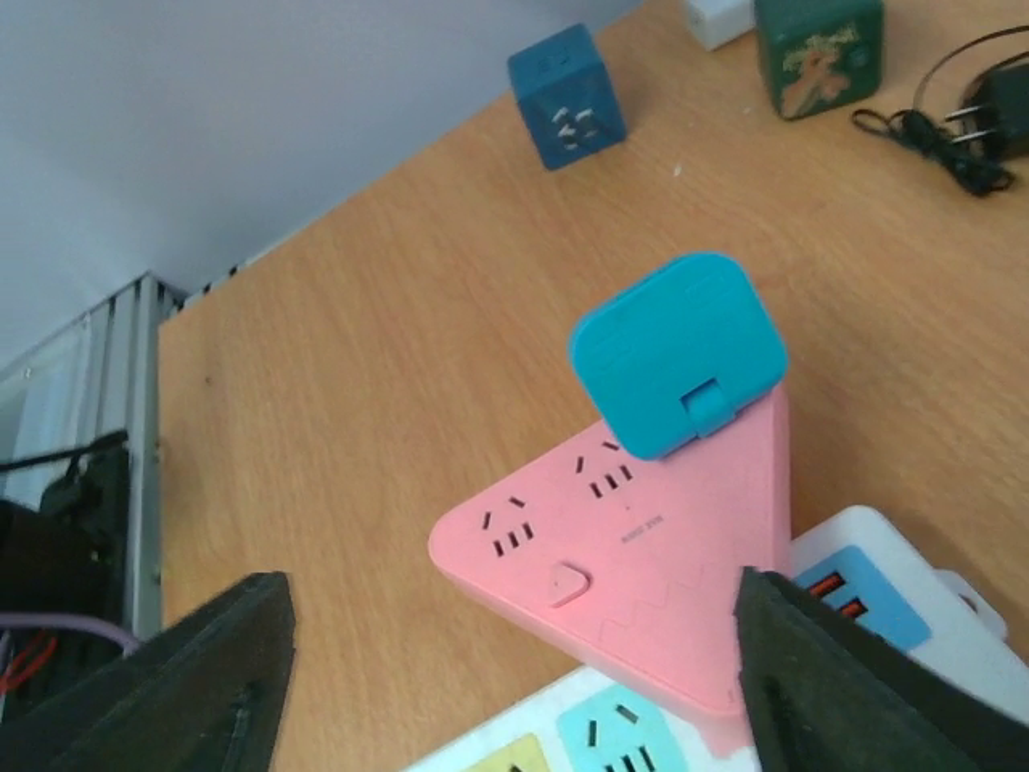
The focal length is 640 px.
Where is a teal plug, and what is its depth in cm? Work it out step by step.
Pixel: (679, 351)
Opposite edges: (597, 406), (761, 302)
Apparent size = √((761 - 597)² + (406 - 302)²) = 194 px
Actual size ≈ 6.4 cm
Depth = focal length · actual size / apparent size = 640 · 6.4 / 194 = 21.1 cm
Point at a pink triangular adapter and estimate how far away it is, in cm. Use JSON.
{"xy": [643, 539], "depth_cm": 20.9}
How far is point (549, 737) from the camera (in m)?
0.213
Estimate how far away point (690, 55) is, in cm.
44.8
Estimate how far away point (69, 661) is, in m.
0.345
